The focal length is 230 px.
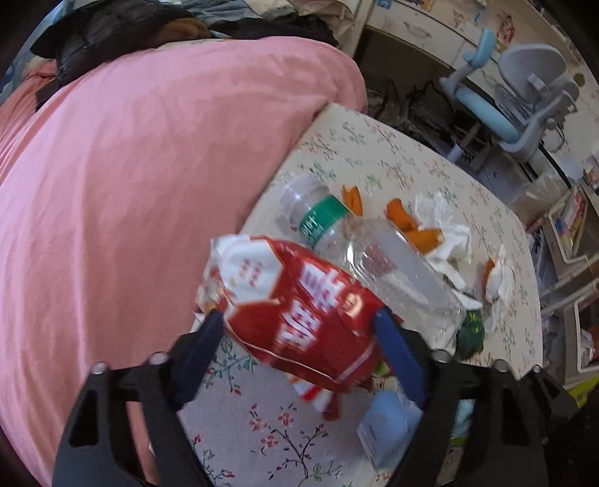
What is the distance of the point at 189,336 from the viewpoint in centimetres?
8.2

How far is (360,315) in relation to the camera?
0.342ft

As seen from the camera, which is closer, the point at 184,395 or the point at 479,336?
the point at 184,395

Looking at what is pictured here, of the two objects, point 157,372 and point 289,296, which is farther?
point 289,296

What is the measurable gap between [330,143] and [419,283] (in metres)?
0.21

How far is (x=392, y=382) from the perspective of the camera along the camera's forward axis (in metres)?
0.15

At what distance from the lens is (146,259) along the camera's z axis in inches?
5.25

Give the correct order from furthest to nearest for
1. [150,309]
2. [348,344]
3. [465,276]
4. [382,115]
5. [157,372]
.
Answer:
[382,115] > [465,276] > [150,309] > [348,344] > [157,372]

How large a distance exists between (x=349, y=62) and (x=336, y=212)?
0.57m

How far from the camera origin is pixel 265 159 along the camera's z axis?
0.716 ft

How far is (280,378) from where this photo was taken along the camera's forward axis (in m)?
0.14

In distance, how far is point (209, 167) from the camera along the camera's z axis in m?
0.18

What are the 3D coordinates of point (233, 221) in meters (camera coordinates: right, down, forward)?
(-0.055, -0.025, 0.186)

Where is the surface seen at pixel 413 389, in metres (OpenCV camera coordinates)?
(0.041, 0.050, 0.065)

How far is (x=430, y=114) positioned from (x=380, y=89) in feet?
1.14

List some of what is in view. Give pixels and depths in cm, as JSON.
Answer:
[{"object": "red snack bag", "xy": [295, 311], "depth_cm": 11.2}, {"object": "floral tablecloth", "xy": [270, 430], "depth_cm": 11.8}, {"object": "pink duvet", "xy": [149, 180], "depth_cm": 14.4}]

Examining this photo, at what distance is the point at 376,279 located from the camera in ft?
0.44

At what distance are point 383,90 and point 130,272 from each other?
1.52 m
